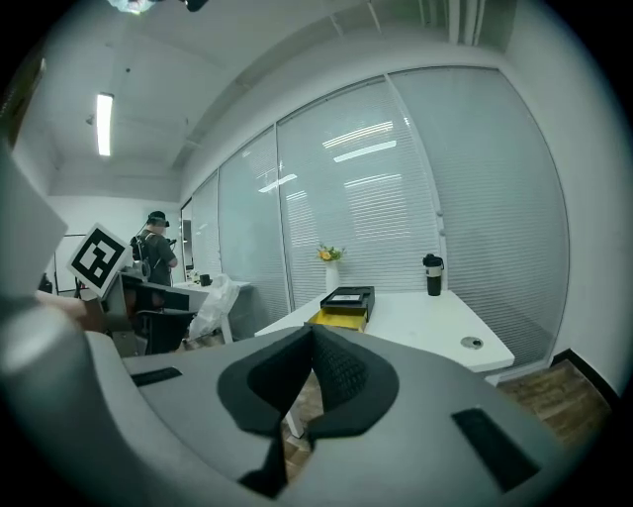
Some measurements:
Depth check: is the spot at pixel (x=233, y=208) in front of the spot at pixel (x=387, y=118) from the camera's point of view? No.
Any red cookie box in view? No.
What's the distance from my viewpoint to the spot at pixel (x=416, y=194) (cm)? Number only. 74.5
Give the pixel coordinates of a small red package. Not found.
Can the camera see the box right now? Yes.
